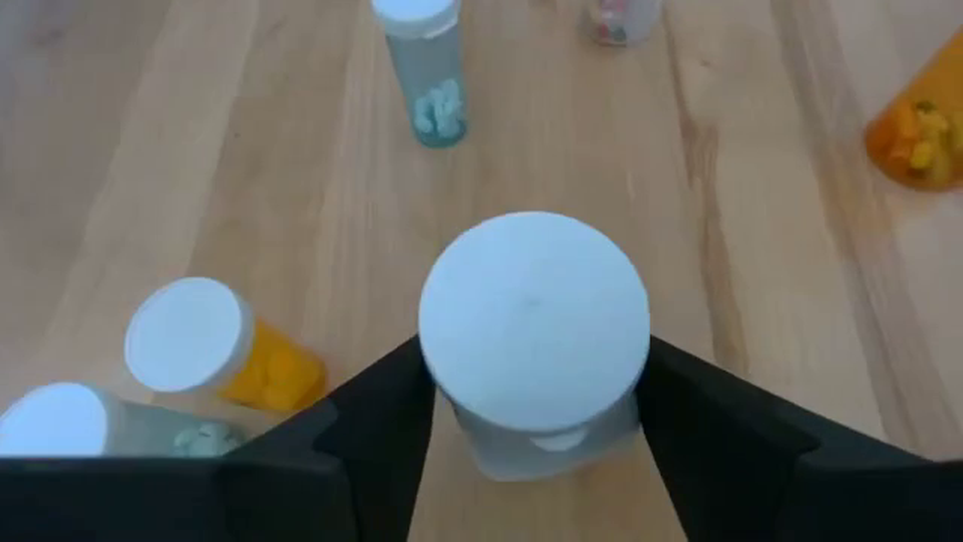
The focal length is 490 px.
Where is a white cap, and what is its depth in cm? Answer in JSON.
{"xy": [534, 322], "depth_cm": 8.1}
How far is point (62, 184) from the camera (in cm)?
19.6
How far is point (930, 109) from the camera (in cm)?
15.8
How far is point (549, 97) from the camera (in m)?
0.201
